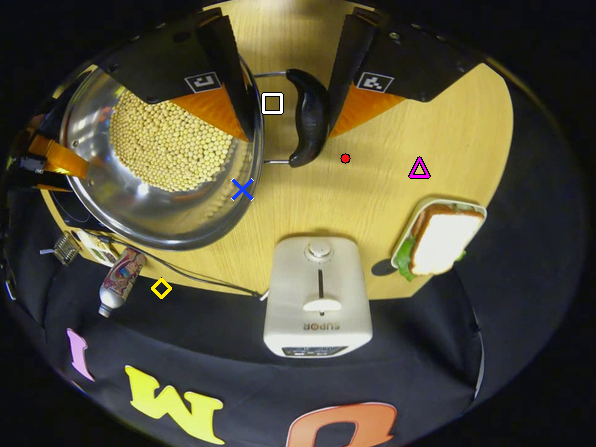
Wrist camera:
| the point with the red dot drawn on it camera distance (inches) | 7 |
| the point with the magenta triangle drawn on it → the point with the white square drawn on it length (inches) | 7 |
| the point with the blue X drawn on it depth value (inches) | 6 |
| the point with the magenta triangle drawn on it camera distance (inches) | 7 |
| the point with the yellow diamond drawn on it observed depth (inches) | 20 |
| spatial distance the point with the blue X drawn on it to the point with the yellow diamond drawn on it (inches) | 23 |
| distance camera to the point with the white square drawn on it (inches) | 6 |
